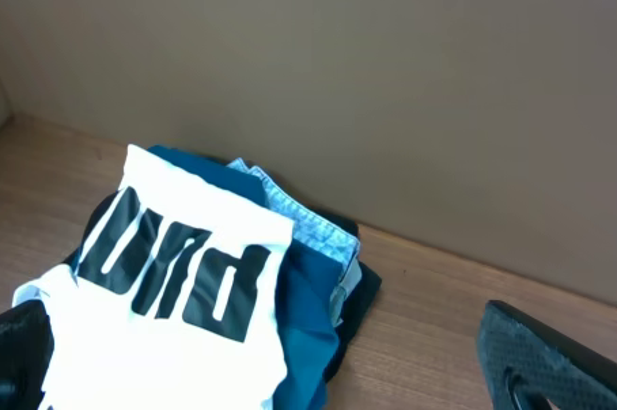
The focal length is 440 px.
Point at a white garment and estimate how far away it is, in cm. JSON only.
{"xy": [133, 361], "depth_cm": 31.4}
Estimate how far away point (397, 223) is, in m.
0.531
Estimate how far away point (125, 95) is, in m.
0.515
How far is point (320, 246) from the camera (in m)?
0.413
